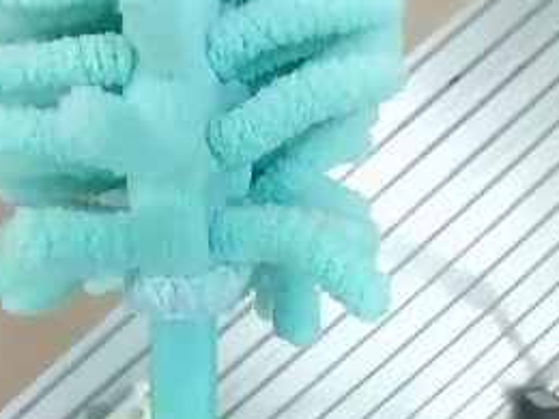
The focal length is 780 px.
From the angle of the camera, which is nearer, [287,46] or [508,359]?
[287,46]

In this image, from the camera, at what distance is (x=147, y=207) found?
96 mm

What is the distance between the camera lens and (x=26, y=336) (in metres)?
0.434

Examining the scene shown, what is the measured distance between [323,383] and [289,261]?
21.99 inches

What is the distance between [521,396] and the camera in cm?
70.0

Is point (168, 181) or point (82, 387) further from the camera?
point (82, 387)

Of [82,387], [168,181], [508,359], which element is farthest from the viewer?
[508,359]

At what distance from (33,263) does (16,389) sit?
1.238 ft

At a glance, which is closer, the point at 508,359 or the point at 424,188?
the point at 424,188

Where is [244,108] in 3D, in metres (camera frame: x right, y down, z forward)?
(-0.004, -0.013, 0.101)

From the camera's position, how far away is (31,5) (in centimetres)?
9.7

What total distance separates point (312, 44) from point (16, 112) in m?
0.041

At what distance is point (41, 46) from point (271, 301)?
0.049 m

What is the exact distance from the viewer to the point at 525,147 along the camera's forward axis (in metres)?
0.654

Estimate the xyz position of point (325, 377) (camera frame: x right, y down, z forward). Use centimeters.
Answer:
(4.0, 14.0, 64.5)

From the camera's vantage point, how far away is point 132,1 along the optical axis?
3.63 inches

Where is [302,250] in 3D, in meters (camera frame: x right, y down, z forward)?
(0.003, 0.005, 0.105)

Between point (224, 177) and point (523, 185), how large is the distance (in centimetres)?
60.0

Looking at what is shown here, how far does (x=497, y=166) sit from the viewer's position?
0.650 m

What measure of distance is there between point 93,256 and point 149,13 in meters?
0.031

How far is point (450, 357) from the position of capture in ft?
2.209

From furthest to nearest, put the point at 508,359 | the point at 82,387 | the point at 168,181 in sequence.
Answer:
1. the point at 508,359
2. the point at 82,387
3. the point at 168,181

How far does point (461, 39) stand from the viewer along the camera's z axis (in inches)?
24.54
